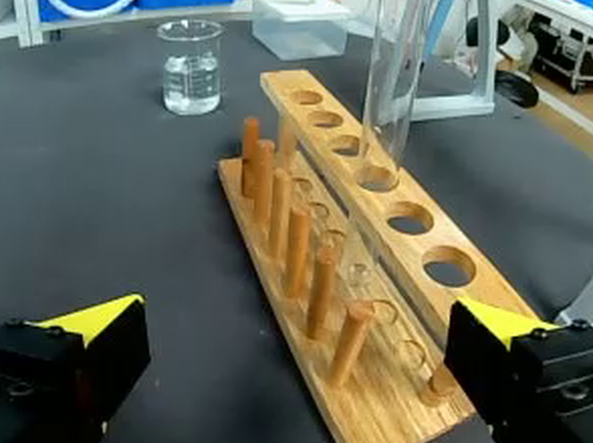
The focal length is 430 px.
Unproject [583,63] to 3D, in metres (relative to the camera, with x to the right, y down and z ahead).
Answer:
(2.127, -1.074, 2.446)

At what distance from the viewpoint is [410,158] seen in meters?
0.372

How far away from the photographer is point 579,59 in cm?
238.8

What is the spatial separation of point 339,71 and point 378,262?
0.337 meters

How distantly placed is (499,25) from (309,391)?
76.50 inches

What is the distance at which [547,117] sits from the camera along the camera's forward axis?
2.250 meters

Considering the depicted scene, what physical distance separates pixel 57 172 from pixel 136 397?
0.721ft

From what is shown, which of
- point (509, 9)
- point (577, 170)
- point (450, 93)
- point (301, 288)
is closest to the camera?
point (301, 288)

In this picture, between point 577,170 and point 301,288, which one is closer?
point 301,288

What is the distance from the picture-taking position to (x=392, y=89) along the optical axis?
15.9 cm

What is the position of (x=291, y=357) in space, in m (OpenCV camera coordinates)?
(-0.003, 0.073, 0.219)

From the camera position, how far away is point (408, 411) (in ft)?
0.596

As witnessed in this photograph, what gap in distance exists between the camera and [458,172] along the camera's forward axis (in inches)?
14.16

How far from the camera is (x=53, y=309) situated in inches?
8.75

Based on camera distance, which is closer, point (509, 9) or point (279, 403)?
point (279, 403)

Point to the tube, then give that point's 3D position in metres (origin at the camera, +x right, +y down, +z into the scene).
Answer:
(398, 27), at (0.038, -0.071, 0.142)

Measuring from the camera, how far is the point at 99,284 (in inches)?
9.52

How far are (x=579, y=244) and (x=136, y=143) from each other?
391 mm
